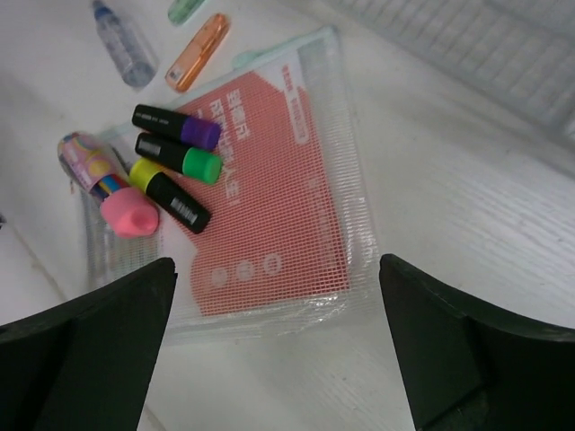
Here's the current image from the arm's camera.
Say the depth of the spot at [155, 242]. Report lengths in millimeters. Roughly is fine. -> 346 mm
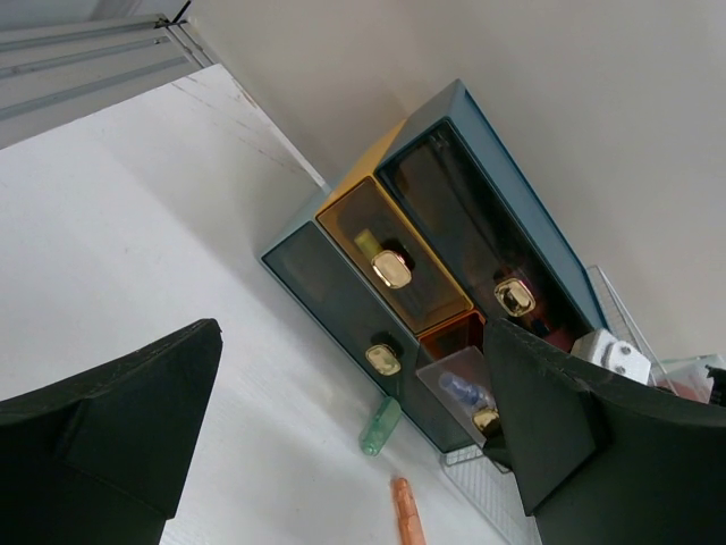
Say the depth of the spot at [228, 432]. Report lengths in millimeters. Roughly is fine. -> 333 mm
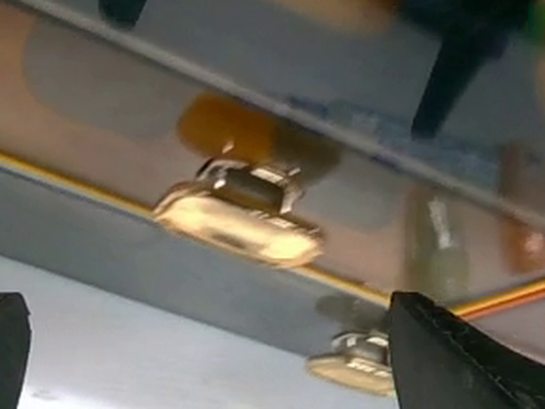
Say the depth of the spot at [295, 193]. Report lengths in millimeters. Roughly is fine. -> 171 mm
